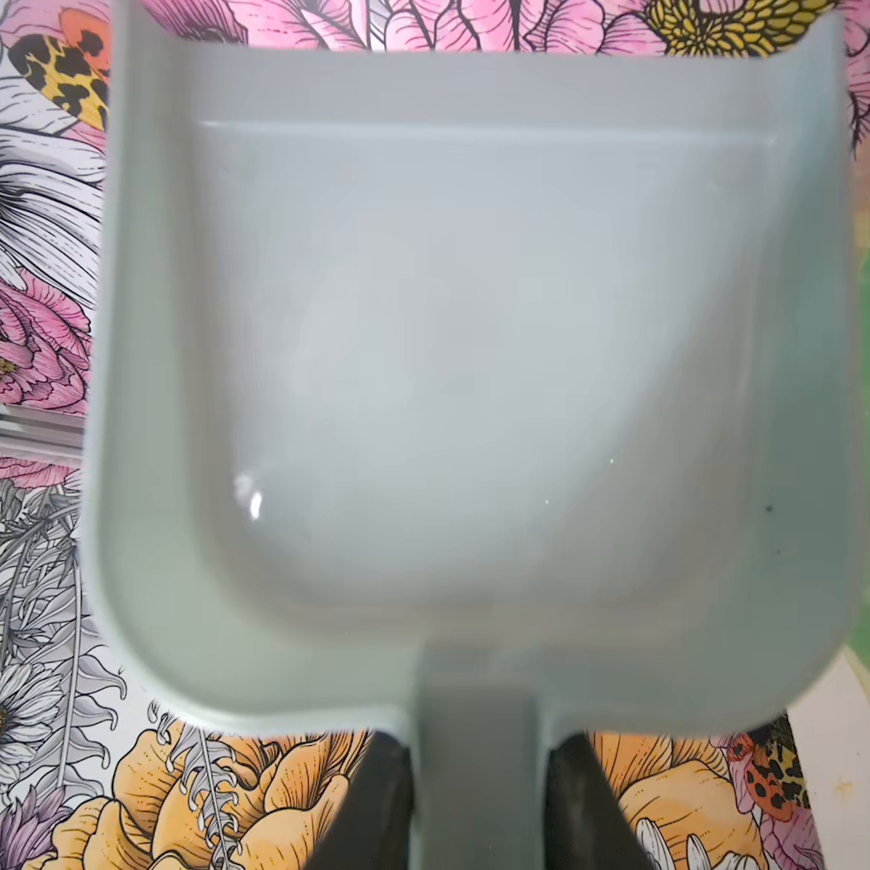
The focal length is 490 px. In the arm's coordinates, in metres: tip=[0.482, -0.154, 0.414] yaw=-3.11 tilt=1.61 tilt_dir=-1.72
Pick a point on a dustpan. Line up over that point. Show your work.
Dustpan: pixel (475, 442)
Where the gripper would land: (476, 702)
Offset right in the picture: about 0.042 m
Offset up in the picture: about 0.022 m
Picture right, in the arm's axes = (cos(yaw), sin(yaw)) = (cos(-3.11), sin(-3.11)) = (-1.000, -0.032)
Picture up, in the arm's axes = (-sin(yaw), cos(yaw)) = (0.032, -1.000)
Move = offset right * picture right + offset up * picture up = 0.042 * (-1.000, -0.032) + 0.022 * (0.032, -1.000) = (-0.041, -0.023) m
New position = tip + move = (0.482, -0.154) + (-0.041, -0.023) = (0.441, -0.177) m
Distance to move = sqrt((-0.041)^2 + (-0.023)^2) = 0.047 m
Already lined up (within 0.02 m)? 0.047 >= 0.02, so no
